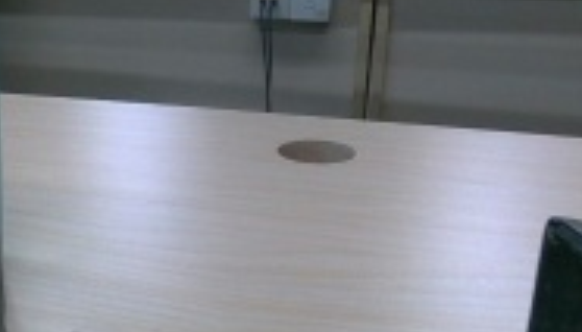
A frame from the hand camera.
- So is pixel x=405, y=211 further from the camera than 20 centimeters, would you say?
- yes
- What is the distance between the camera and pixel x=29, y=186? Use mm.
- 367 millimeters
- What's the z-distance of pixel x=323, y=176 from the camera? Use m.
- 0.395 meters
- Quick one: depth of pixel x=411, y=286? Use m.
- 0.277 meters
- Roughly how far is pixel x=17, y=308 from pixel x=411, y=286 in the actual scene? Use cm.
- 15.5 centimeters
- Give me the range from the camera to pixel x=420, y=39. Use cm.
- 139.7 centimeters
